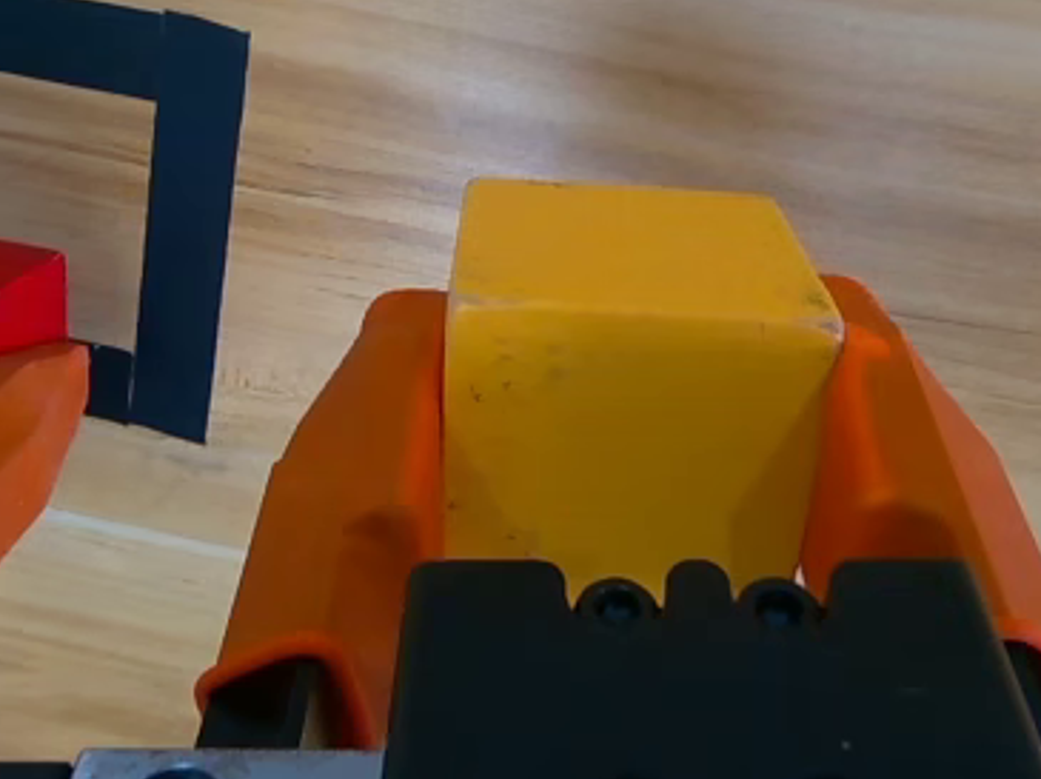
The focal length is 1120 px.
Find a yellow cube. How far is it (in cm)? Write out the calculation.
Position in the image: (643, 338)
Edge pixels: (446, 381), (819, 401)
Size in the image = sqrt((819 - 446)^2 + (401 - 381)^2) = 374 px
Real size: about 4.1 cm
Depth = focal length * real size / size in the image = 1120 * 4.1 / 374 = 12.3 cm
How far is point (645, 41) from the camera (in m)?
0.239
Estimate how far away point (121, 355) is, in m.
0.271
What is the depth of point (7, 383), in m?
0.209
